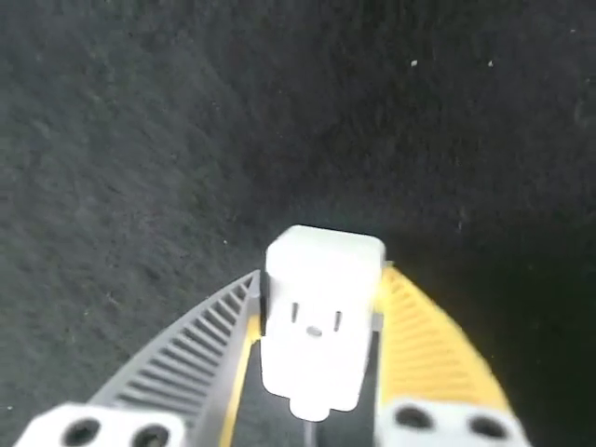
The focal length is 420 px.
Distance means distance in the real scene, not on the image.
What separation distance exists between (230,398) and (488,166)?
97 mm

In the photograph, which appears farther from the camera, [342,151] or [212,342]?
[342,151]

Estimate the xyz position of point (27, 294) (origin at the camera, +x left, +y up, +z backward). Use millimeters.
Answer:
(94, -28, -153)

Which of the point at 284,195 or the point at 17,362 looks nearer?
the point at 284,195

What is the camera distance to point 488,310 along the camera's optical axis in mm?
134

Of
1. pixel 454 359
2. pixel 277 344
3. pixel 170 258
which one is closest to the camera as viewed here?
pixel 454 359

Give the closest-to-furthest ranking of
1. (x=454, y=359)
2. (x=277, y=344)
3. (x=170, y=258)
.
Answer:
(x=454, y=359) → (x=277, y=344) → (x=170, y=258)

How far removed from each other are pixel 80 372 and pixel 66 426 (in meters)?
0.098

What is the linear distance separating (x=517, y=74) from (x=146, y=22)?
11.1cm

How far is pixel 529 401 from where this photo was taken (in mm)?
138

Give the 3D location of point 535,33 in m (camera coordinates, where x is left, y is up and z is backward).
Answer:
(-0.070, 0.052, -0.119)

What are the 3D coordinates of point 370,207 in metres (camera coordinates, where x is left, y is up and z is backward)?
(-0.026, 0.003, -0.133)

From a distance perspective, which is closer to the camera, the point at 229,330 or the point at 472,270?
the point at 229,330

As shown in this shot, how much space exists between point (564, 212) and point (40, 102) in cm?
16.8

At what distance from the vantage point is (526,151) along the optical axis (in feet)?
0.410

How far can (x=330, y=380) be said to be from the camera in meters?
0.122

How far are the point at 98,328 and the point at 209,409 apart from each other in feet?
0.296

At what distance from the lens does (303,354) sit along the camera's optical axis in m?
0.122

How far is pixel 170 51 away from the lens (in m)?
0.132

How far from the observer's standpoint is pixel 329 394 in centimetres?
12.4

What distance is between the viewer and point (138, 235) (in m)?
0.144

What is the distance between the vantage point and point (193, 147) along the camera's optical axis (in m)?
0.136

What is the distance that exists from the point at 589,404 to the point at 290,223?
4.44 inches
